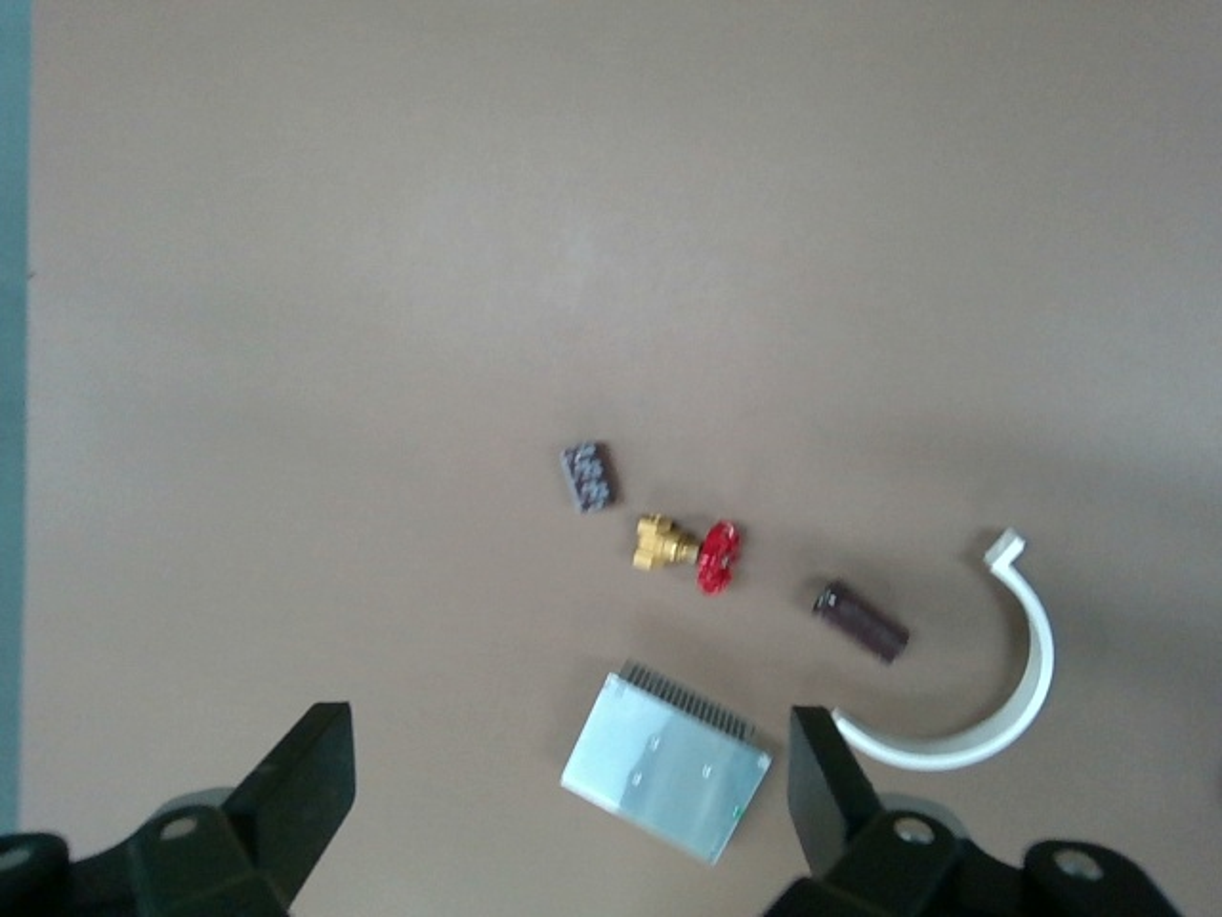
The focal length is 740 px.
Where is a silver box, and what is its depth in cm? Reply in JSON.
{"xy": [663, 755], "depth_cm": 53.8}
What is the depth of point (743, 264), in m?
0.51
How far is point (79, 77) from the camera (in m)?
0.61
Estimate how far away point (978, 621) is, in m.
0.51
